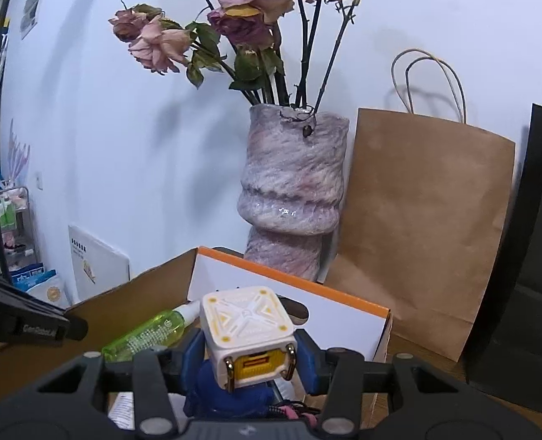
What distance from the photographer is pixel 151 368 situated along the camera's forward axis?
0.076 m

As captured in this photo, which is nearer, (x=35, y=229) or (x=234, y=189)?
(x=234, y=189)

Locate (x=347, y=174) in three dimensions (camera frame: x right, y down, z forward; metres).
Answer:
(0.103, -0.063, 0.407)

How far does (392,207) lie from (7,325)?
0.373 metres

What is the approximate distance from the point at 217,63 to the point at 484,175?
1.121 ft

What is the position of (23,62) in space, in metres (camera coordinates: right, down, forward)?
(-1.343, -0.969, 1.161)

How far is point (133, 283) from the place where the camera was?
265 millimetres

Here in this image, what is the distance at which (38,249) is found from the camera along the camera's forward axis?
132.6cm

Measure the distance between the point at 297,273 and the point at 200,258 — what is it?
12.7cm

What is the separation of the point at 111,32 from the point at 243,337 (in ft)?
3.070

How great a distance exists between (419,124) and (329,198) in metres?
0.145

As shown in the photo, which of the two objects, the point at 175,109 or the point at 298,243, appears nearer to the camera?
the point at 298,243

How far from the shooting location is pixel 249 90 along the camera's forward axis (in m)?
0.368

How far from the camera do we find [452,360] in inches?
11.95

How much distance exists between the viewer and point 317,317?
0.962ft

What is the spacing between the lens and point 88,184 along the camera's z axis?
856mm

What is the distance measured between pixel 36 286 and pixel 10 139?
1.127m

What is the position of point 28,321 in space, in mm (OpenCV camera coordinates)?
(-121, 46, 114)

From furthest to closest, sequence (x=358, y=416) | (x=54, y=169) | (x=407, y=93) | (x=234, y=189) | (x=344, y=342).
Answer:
(x=54, y=169) → (x=234, y=189) → (x=407, y=93) → (x=344, y=342) → (x=358, y=416)

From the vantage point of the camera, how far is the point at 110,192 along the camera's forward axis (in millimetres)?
786

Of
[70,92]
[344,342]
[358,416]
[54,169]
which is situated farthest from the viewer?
[54,169]

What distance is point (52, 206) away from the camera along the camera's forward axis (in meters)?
1.085

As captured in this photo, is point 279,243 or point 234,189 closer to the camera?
point 279,243
